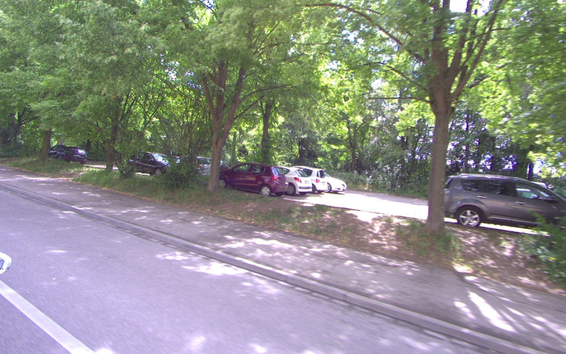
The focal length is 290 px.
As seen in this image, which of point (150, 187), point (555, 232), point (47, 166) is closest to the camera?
point (555, 232)

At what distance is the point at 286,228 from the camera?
27.8 feet

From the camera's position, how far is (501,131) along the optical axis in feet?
25.6

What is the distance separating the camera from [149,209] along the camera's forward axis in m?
9.29

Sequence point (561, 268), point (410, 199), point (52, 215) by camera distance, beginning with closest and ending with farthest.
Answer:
point (561, 268) < point (52, 215) < point (410, 199)

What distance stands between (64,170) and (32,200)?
960cm

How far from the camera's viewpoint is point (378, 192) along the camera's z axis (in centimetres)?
2610

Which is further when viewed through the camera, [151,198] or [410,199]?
[410,199]

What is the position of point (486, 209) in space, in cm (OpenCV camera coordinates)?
(618, 72, 890)

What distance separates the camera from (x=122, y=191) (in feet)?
40.5

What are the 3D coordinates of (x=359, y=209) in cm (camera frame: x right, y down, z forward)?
(276, 88, 1070)

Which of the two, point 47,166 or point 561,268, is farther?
point 47,166

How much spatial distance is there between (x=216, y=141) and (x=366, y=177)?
20.7 metres

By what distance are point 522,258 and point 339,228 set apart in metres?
4.27

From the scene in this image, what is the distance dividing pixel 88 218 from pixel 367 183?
24.5 meters

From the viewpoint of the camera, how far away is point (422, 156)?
28625mm

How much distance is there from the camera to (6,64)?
47.7 ft

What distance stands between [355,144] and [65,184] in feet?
87.3

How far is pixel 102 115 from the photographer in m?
9.81

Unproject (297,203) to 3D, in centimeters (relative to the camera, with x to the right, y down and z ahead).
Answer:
(50, 71, 1140)

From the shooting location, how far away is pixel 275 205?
35.8 ft

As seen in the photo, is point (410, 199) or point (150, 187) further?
point (410, 199)

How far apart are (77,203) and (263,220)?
576cm
